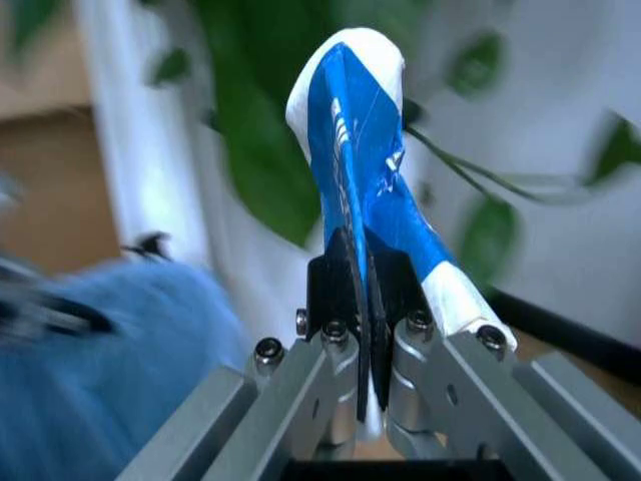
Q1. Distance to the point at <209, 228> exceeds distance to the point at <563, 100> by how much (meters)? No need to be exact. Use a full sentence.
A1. Relative to the camera, the point at <209, 228> is deeper than the point at <563, 100> by 0.16 meters.

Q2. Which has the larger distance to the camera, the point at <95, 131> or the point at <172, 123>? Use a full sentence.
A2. Of the point at <95, 131> and the point at <172, 123>, the one with the larger depth is the point at <95, 131>.

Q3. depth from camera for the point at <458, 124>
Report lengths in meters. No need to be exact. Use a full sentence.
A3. The point at <458, 124> lies at roughly 0.75 meters from the camera.

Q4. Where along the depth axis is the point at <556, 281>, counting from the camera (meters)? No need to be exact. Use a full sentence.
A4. The camera is separated from the point at <556, 281> by 0.70 meters.

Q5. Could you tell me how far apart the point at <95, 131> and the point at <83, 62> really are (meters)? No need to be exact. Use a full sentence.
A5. The real-world distance between the point at <95, 131> and the point at <83, 62> is approximately 0.13 meters.

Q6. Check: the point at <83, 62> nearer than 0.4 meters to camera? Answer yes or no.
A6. No

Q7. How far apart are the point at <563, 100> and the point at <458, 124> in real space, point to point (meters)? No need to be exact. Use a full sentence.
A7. Measured point to point, the point at <563, 100> and the point at <458, 124> are 0.20 meters apart.

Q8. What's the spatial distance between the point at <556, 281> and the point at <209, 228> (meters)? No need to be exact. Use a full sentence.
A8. The point at <556, 281> and the point at <209, 228> are 0.80 meters apart.

